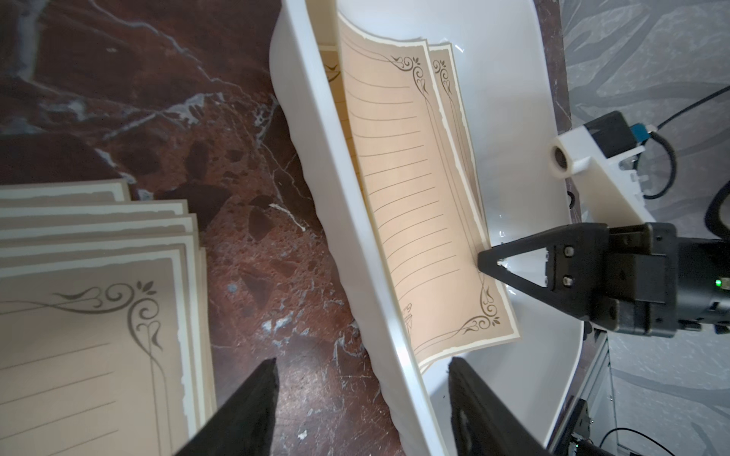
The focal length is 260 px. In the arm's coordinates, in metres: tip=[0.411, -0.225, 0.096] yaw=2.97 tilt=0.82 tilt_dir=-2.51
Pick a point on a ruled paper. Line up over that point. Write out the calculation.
Ruled paper: at (422, 201)
Going straight down, the gripper lands at: (287, 323)
Offset right in the image ~ 0.116 m
Offset up in the image ~ 0.081 m
Image right, in the arm's axes = (cos(yaw), sin(yaw)) = (cos(2.97), sin(2.97)) = (-0.985, 0.171)
Image up, in the arm's axes = (-sin(yaw), cos(yaw)) = (-0.171, -0.985)
Move = offset right * image right + offset up * image up = 0.116 * (-0.985, 0.171) + 0.081 * (-0.171, -0.985) = (-0.128, -0.060) m
Target = tip + move = (0.411, -0.225) + (-0.128, -0.060) = (0.283, -0.285) m
Length of the move = sqrt((-0.128)**2 + (-0.060)**2) = 0.141 m
Lined up before the move (within 0.02 m)? 0.141 >= 0.02, so no
